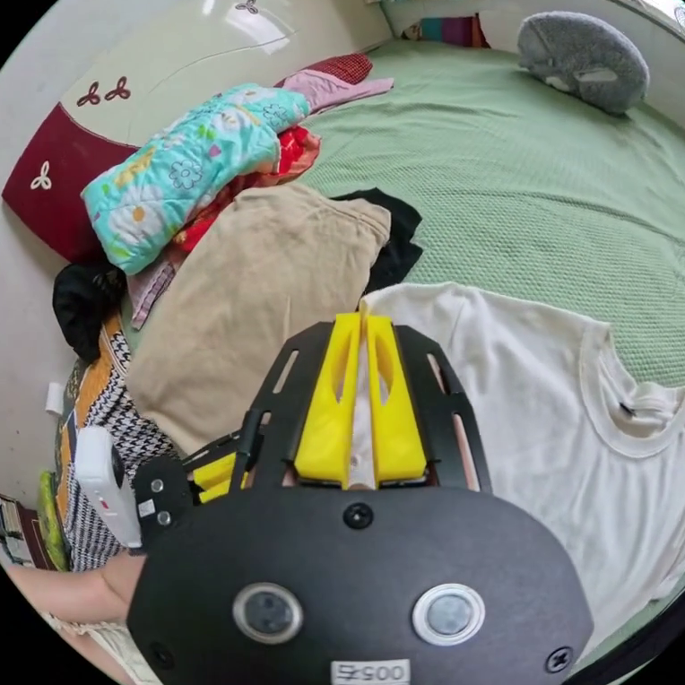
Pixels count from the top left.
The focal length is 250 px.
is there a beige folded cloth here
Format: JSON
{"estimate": true}
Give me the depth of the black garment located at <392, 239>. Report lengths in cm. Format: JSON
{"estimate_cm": 25.0}
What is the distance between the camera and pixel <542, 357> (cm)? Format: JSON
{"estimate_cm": 20.0}
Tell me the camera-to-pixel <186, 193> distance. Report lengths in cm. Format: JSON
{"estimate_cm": 35.9}
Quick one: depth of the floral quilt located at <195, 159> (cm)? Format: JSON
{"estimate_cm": 34.2}
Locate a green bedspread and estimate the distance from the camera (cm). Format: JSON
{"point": [562, 186], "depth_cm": 23.2}
